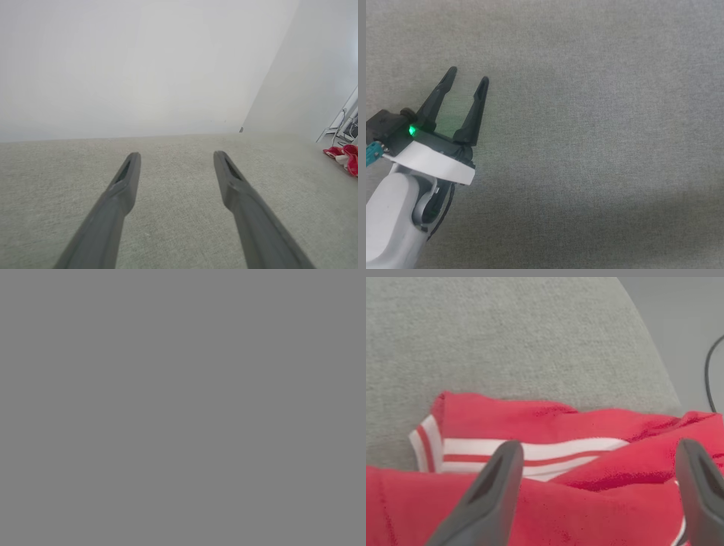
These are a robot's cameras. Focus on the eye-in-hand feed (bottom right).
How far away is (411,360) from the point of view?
262mm

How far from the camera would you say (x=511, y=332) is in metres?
0.288

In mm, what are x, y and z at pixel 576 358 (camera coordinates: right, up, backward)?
(24, 40, -286)

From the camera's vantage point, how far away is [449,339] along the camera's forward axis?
0.904 ft

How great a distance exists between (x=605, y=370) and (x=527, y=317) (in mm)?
75

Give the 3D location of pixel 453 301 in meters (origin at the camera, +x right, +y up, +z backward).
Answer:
(-0.069, 0.084, -0.293)

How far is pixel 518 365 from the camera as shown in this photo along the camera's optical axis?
275 mm

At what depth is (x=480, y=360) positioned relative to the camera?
0.271m

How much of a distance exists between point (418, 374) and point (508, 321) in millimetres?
79

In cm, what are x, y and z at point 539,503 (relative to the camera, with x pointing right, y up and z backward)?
(-0.2, -4.2, -17.8)

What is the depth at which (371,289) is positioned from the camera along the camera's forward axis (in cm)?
28.6

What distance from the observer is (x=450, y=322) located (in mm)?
283

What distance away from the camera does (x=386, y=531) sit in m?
0.162

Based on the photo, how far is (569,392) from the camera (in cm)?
26.9
